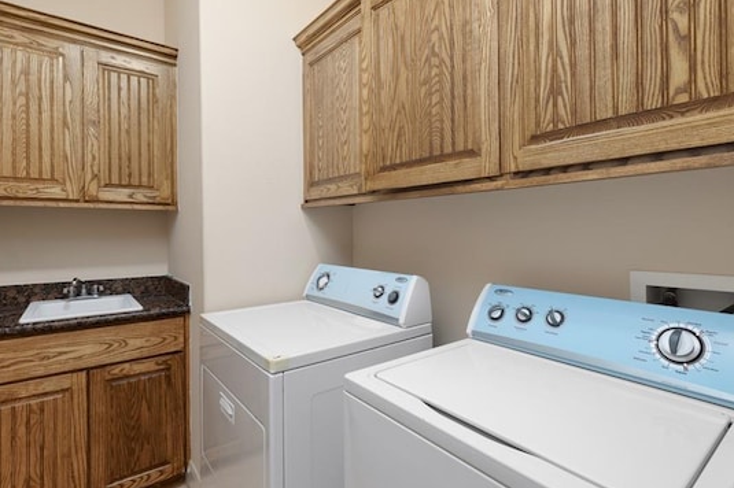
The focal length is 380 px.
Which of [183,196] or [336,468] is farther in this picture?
[183,196]

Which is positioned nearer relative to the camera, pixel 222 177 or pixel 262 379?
pixel 262 379

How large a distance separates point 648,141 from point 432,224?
95 centimetres

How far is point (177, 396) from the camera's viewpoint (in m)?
1.89

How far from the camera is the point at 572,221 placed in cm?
118

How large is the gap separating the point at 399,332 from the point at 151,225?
177cm

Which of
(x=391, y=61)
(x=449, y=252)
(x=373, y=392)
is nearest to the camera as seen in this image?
(x=373, y=392)

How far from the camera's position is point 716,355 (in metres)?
0.77

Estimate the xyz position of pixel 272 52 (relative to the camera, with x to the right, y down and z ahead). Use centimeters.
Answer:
(-46, -93, 181)

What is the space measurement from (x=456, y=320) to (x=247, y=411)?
2.78ft

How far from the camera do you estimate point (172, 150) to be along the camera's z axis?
6.71 feet

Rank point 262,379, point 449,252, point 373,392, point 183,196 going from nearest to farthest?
point 373,392, point 262,379, point 449,252, point 183,196

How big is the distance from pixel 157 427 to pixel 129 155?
138 centimetres

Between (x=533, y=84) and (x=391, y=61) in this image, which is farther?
(x=391, y=61)

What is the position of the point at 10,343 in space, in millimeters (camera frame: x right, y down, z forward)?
(-1440, 400, 1512)

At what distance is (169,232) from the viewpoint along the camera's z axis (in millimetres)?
2266

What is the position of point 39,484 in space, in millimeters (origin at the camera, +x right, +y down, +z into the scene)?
(-1373, 1005, 1584)

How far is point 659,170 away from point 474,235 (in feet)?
2.50

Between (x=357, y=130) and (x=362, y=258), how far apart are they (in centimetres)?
77

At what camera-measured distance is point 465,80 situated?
1.07m

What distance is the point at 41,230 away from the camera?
78.3 inches

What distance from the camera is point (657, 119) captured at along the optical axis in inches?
28.8

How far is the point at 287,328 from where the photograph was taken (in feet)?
4.51
